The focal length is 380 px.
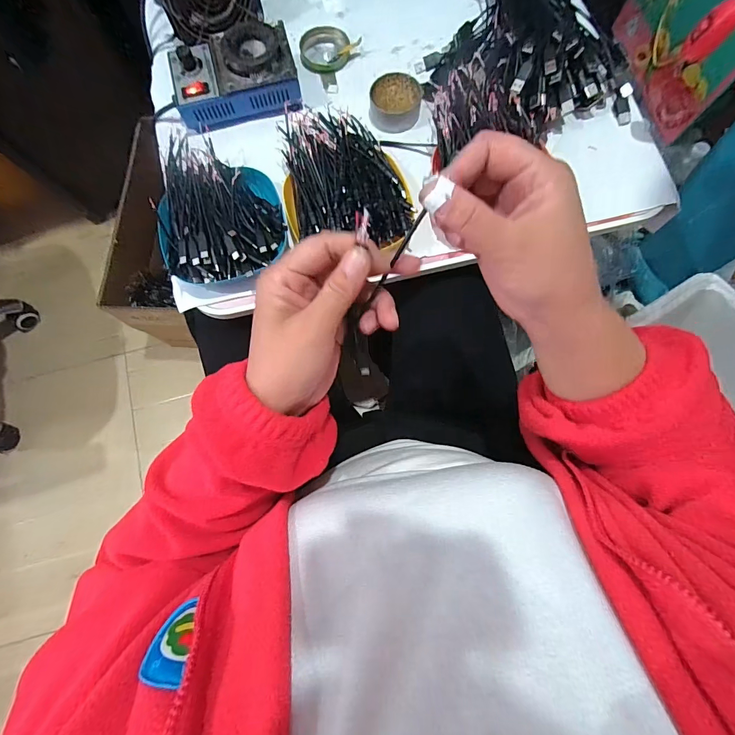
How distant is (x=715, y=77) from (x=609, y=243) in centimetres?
31.1

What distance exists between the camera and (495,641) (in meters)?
0.189

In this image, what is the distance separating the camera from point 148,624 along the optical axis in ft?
0.731

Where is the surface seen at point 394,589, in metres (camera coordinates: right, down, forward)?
(0.016, 0.126, 0.217)

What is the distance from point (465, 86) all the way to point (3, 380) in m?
1.178

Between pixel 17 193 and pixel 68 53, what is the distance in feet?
2.121

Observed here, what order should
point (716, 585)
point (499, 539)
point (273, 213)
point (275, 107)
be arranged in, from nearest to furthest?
point (716, 585) → point (499, 539) → point (273, 213) → point (275, 107)

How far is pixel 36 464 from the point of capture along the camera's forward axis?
913 mm

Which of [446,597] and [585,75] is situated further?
[585,75]

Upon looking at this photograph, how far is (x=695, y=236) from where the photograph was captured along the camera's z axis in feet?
2.299

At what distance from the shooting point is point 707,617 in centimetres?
16.2

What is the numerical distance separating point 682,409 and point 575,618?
15.0 centimetres

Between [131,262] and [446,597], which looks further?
[131,262]

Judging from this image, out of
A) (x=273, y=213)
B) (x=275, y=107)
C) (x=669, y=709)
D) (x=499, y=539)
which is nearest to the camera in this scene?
(x=669, y=709)

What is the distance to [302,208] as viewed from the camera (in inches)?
16.54

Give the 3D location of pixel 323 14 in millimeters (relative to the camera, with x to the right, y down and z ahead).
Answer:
(-61, -491, 529)

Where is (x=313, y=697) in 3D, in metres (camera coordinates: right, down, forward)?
(-0.025, 0.151, 0.174)

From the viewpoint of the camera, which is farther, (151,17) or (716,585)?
(151,17)

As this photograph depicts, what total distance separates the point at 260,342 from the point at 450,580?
0.180 metres

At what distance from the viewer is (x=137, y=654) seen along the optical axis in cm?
20.3

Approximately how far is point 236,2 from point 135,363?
2.530 ft

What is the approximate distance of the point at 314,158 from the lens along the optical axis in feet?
1.377

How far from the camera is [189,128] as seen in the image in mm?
473
